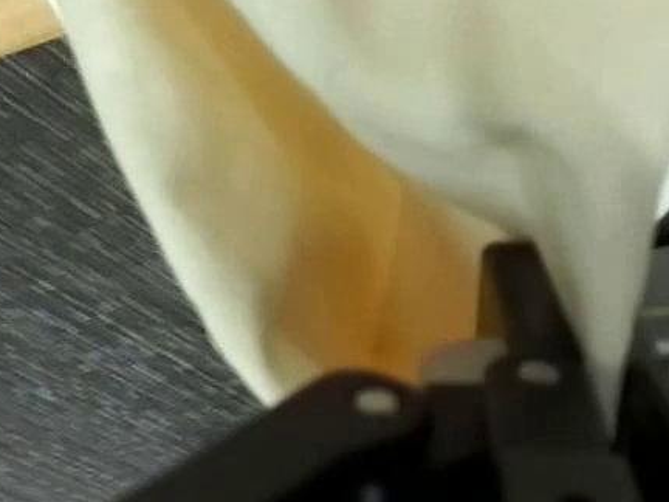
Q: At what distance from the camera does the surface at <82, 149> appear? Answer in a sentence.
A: I'd estimate 7 feet.
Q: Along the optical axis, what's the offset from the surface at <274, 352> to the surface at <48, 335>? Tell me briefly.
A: 9 feet.
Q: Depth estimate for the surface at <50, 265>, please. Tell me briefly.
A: Roughly 8 feet from the viewpoint.
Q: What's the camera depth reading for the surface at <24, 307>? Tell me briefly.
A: 9 feet.
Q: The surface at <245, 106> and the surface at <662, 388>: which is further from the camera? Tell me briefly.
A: the surface at <245, 106>
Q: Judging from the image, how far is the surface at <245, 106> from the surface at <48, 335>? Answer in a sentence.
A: They're about 9 feet apart.
